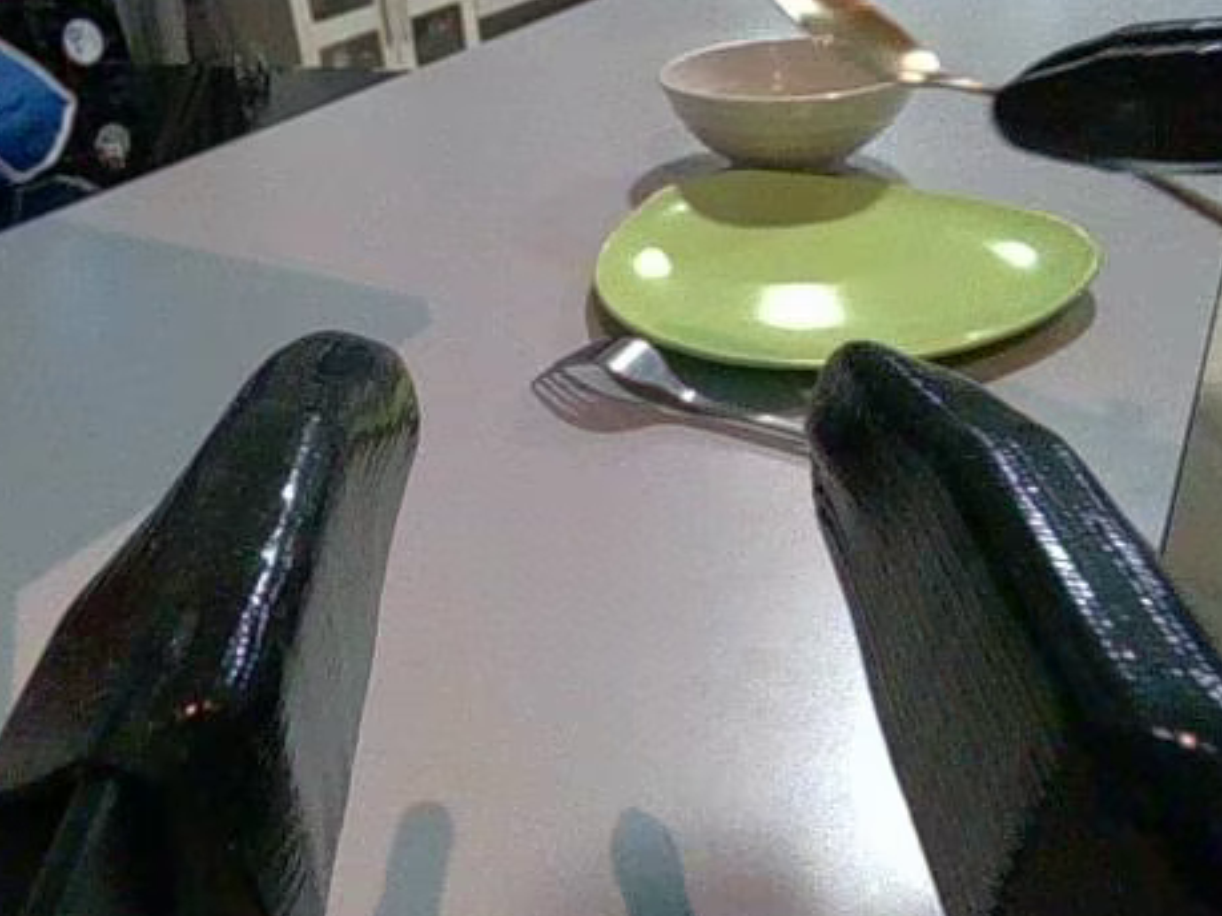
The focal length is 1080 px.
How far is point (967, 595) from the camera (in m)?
0.070
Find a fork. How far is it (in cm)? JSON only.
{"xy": [624, 368], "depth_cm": 43.1}
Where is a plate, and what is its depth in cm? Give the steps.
Location: (741, 267)
Edges: (600, 259), (1084, 287)
Size in pixels = sqrt((1084 - 600)^2 + (287 - 259)^2) = 485 px
Real size ≈ 21.2 cm
Depth = focal length * real size / size in pixels = 1080 * 21.2 / 485 = 47.2 cm
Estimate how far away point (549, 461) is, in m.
0.397
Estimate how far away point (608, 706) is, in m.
0.292
